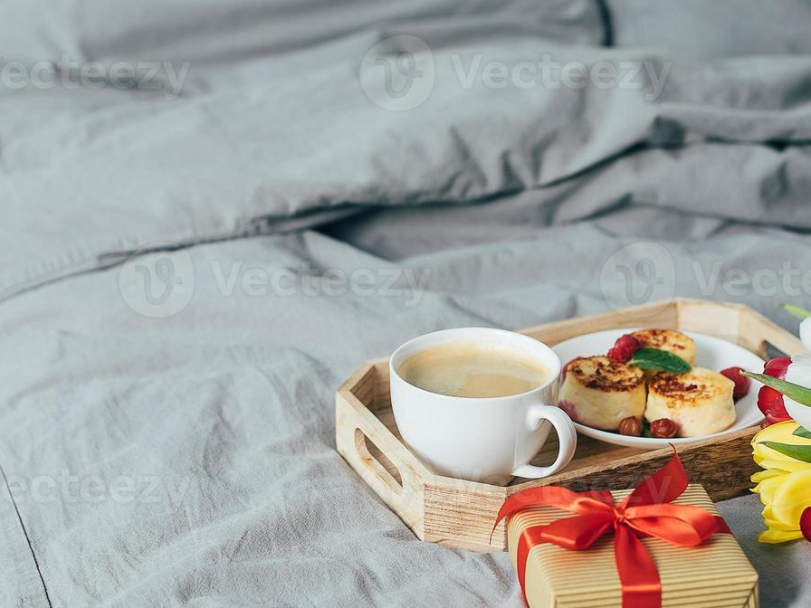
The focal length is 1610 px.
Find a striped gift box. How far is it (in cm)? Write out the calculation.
Location: (597, 601)
Edge pixels: (525, 582), (757, 593)
Size in the image = sqrt((757 - 525)^2 + (593 - 582)^2) = 232 px
Real size ≈ 12.9 cm
Distance = focal length * real size / size in the image = 1610 * 12.9 / 232 = 89.5 cm
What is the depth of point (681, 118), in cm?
149.1
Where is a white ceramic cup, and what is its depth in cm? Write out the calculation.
Location: (481, 418)
Edge pixels: (391, 394), (575, 437)
Size in the image = sqrt((575 - 391)^2 + (437 - 394)^2) = 189 px
Real size ≈ 11.9 cm
Distance = focal length * real size / size in the image = 1610 * 11.9 / 189 = 101.4 cm
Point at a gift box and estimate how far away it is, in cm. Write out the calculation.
Location: (630, 567)
Edge pixels: (508, 548), (758, 586)
Size in the image = sqrt((758 - 508)^2 + (586 - 548)^2) = 253 px
Real size ≈ 14.2 cm
Distance = focal length * real size / size in the image = 1610 * 14.2 / 253 = 90.4 cm
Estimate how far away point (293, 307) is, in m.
1.294
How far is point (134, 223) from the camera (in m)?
1.365
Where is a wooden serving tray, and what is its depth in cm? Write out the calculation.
Location: (590, 462)
Edge pixels: (363, 479), (798, 351)
Size in the image = sqrt((798 - 363)^2 + (479 - 351)^2) = 453 px
Real size ≈ 29.6 cm
Distance = focal length * real size / size in the image = 1610 * 29.6 / 453 = 105.2 cm
